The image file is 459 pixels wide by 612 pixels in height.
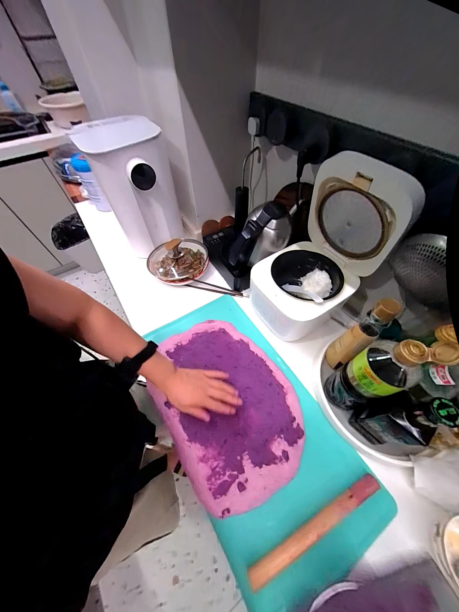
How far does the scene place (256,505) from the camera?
15.78 inches

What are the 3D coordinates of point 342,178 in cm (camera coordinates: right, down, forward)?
(23.1, -26.2, 42.9)

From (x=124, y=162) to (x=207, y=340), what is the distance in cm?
51.1

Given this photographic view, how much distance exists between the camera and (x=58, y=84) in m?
1.44

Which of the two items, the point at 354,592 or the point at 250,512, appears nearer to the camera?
the point at 354,592

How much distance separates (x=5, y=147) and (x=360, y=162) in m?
2.13

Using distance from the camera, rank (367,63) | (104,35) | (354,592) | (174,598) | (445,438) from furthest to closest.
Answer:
(174,598)
(104,35)
(367,63)
(445,438)
(354,592)

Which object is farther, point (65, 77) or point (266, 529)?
point (65, 77)

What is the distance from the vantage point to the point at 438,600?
0.650 ft

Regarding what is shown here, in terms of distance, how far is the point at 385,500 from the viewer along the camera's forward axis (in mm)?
401

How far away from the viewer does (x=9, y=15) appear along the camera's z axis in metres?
1.31

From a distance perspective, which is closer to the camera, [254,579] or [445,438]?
[254,579]

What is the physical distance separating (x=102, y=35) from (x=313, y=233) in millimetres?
774

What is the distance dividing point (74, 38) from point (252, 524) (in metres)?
1.29

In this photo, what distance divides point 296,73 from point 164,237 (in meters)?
0.71

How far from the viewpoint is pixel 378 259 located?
46.6cm

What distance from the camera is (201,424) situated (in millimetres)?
472

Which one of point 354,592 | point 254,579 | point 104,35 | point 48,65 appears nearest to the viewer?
point 354,592

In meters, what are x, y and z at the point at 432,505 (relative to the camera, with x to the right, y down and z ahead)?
(0.379, 0.372, 0.391)

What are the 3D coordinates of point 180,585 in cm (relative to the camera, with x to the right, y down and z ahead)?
(-20.5, 116.5, 87.4)

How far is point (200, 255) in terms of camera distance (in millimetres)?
753

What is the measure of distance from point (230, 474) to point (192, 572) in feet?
3.05

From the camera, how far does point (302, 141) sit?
56.9 cm
